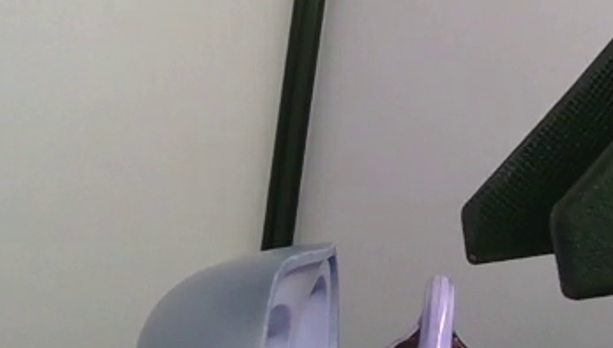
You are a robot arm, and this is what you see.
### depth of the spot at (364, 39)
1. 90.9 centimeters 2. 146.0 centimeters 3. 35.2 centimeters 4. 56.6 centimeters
1. 90.9 centimeters

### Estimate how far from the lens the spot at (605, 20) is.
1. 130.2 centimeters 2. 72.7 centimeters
2. 72.7 centimeters

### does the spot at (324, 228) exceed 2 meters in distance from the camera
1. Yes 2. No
2. No

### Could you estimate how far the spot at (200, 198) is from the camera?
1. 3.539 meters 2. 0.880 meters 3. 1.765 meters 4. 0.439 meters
2. 0.880 meters

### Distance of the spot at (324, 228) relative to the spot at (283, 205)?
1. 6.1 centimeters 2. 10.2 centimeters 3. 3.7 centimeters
1. 6.1 centimeters

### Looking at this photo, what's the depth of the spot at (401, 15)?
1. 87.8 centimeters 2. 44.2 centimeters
1. 87.8 centimeters

